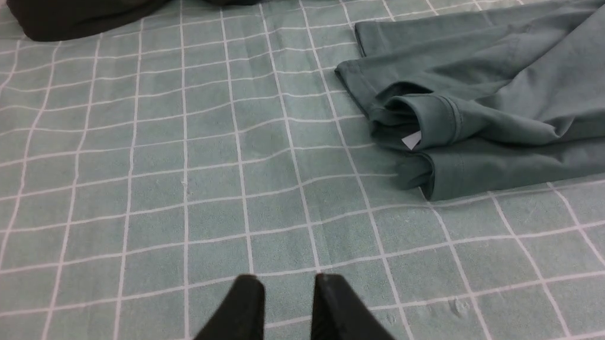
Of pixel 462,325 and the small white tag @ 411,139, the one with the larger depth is the small white tag @ 411,139.
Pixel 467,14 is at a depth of 59.7 cm.
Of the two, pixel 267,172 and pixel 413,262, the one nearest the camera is pixel 413,262.
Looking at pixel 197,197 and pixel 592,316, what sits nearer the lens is pixel 592,316.
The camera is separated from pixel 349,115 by 49.0 cm.
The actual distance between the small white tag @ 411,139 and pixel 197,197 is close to 17.5 cm.
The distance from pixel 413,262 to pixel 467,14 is 33.8 cm.
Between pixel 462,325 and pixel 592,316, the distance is 8.1 cm.
